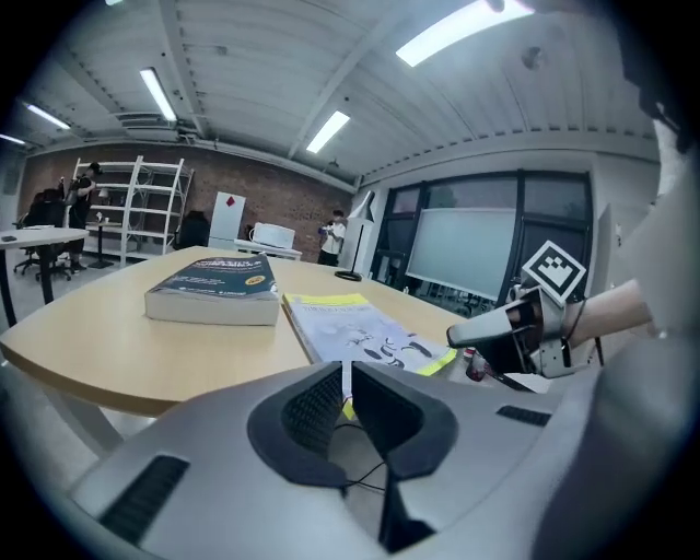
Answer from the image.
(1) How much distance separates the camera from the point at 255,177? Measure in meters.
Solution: Estimated at 3.02m.
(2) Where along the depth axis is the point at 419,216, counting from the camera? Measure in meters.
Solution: 2.81m or so.
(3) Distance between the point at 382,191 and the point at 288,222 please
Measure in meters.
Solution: roughly 2.29m
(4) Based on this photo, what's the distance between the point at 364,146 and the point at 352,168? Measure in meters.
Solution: Close to 1.05m.
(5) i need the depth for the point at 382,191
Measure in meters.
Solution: It's 3.40m away.
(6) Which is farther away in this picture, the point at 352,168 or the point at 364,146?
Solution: The point at 352,168 is further away.
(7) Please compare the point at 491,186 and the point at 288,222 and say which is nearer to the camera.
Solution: I'd say the point at 491,186.
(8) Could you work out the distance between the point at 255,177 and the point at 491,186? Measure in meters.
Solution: That's roughly 4.43m.
